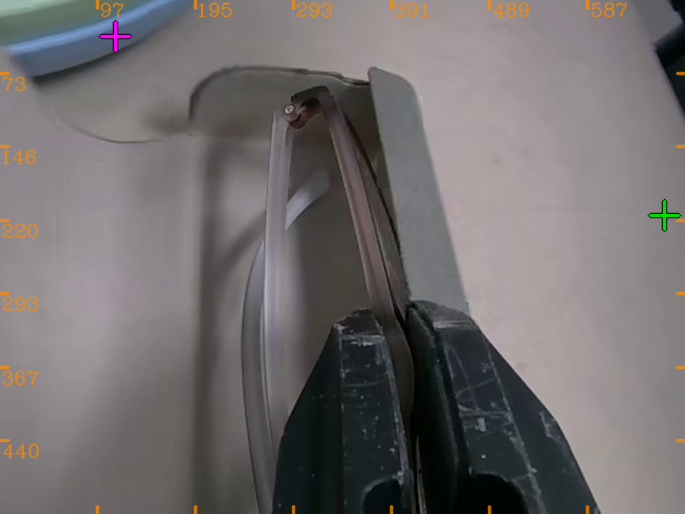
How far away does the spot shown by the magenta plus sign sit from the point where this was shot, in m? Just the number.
0.143
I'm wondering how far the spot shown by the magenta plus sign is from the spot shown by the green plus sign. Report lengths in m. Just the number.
0.168
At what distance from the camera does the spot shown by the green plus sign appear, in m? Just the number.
0.178
